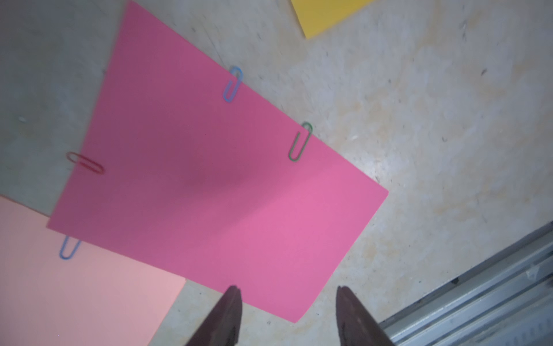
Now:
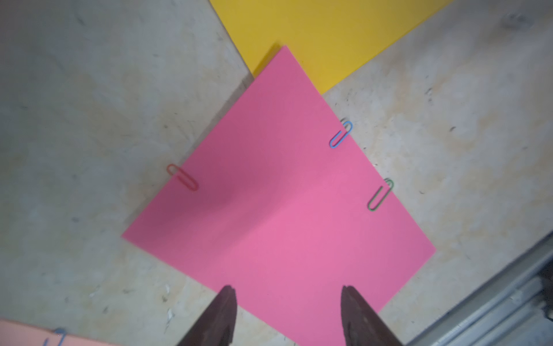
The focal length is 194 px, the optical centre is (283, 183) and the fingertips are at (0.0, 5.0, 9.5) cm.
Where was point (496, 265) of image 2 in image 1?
[515, 234]
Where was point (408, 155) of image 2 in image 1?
[432, 95]
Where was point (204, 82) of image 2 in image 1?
out of view
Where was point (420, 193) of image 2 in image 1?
[443, 140]
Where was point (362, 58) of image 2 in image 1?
out of view
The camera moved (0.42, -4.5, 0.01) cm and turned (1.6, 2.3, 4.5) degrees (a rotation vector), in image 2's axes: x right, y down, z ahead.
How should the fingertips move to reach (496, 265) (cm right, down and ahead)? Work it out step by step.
In image 1: (515, 234)
Lens distortion: small
Without the rotation = (515, 234) rotated by (-1.6, -2.3, -4.5) degrees = (502, 220)
Parallax in y = 220 - 265 = -45 px
Pixels from centre = 220 - 183 = 37 px
Depth = (focal length * move down - pixels from centre * move ahead) / parallax = (194 * (-4.5) - 37 * 0.01) / (-45) = (-873 - 0.37) / (-45) = -873.37 / (-45) = 19.4 cm
Right of the camera ~ 21.5 cm
Down from the camera ~ 7.6 cm
From the fingertips = (right, down, depth) - fingertips = (21.5, 7.6, 19.4) - (0.0, 5.0, 9.5) = (21.5, 2.6, 9.9) cm
Between the fingers? no
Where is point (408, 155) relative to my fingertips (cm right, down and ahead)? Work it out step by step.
In image 1: (432, 95)
Lens distortion: small
Without the rotation = (432, 95) rotated by (-1.6, -2.3, -4.5) degrees = (411, 93)
Parallax in y = 93 - 155 = -62 px
Pixels from centre = 93 - 183 = -90 px
Depth = (focal length * move down - pixels from centre * move ahead) / parallax = (194 * (-4.5) - (-90) * 0.01) / (-62) = (-873 - (-0.9)) / (-62) = -872.1 / (-62) = 14.1 cm
Right of the camera = (x - centre x) * depth / focal length = (408 - 283) * 14.1 / 194 = 9.1 cm
Down from the camera = (y - centre y) * depth / focal length = (155 - 183) * 14.1 / 194 = -2.0 cm
From the fingertips = (right, down, depth) - fingertips = (9.1, -2.0, 14.1) - (0.0, 5.0, 9.5) = (9.1, -7.0, 4.6) cm
Between the fingers? no
